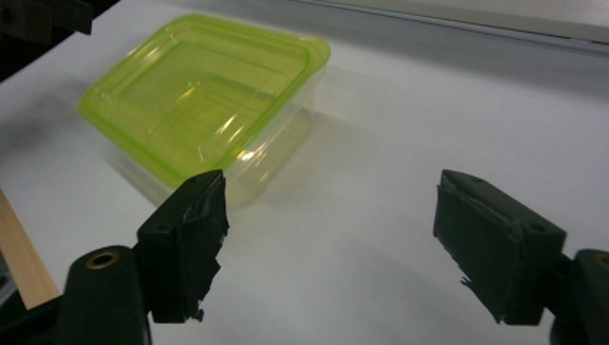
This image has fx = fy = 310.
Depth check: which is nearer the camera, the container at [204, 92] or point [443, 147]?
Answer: point [443, 147]
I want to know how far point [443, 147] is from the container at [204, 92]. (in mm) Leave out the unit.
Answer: 166
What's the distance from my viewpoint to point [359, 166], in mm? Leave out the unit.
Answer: 183
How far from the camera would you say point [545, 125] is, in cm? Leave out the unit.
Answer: 16.5
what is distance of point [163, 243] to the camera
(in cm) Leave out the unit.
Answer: 6.5
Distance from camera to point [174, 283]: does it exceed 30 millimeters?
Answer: Yes.
